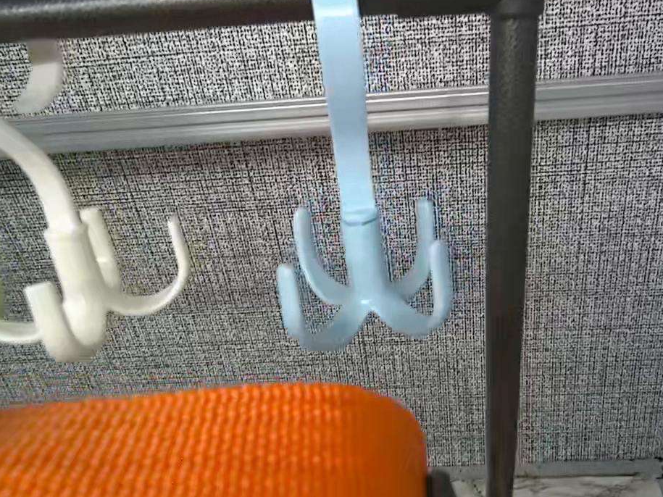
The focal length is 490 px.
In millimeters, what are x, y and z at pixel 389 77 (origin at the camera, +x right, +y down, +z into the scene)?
(56, -148, 444)

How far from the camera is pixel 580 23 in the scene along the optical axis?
386mm

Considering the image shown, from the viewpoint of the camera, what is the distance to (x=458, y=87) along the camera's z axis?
16.63 inches

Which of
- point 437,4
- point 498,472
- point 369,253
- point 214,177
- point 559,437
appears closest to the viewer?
point 437,4

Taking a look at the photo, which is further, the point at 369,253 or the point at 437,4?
the point at 369,253

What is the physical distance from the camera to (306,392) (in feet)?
0.303

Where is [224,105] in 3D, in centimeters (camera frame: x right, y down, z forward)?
(-9.6, -12.8, 48.5)

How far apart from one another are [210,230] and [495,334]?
438 millimetres

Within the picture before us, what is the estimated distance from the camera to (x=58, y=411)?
0.104 metres

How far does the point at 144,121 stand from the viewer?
0.500 meters

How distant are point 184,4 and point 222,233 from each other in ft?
1.434

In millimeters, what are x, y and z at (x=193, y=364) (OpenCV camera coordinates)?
(-169, 137, 675)

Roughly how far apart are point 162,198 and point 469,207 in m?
0.337

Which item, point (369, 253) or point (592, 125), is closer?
point (369, 253)

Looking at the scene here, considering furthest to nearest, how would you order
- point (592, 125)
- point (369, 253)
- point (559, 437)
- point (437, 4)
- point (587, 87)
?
point (559, 437) > point (592, 125) > point (587, 87) > point (369, 253) > point (437, 4)

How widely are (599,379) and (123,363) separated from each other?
2.003 ft

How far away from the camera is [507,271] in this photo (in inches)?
7.21

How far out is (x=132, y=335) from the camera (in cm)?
67.1

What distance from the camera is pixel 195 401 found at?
98 mm

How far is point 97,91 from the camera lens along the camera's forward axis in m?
0.528

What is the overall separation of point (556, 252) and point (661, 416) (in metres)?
0.279

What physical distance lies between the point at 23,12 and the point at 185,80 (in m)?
0.349

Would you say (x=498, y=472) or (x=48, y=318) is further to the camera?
(x=498, y=472)
